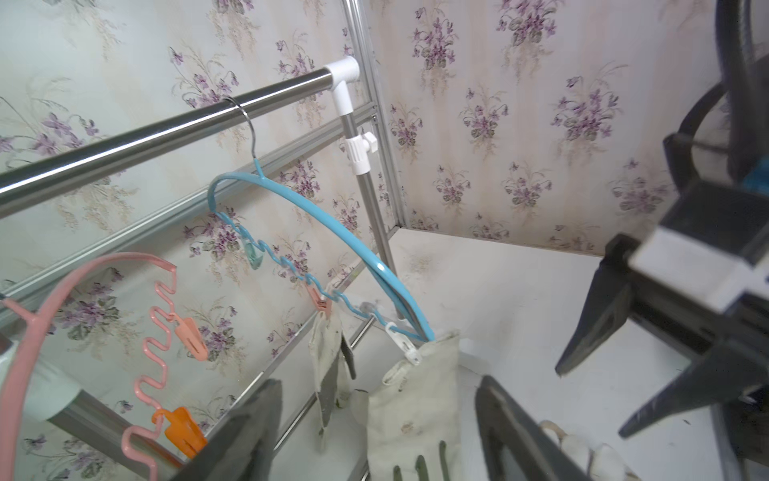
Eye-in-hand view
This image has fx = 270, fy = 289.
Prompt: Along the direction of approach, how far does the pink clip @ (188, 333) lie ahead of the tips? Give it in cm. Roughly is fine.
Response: around 20 centimetres

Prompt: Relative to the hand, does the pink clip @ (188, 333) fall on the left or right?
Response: left

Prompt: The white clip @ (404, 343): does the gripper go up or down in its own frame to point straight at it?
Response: down

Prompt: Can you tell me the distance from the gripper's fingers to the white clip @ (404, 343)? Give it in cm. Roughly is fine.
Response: around 24 centimetres

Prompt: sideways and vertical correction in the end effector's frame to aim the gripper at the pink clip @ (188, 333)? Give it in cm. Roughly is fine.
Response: 25 centimetres left; 17 centimetres down

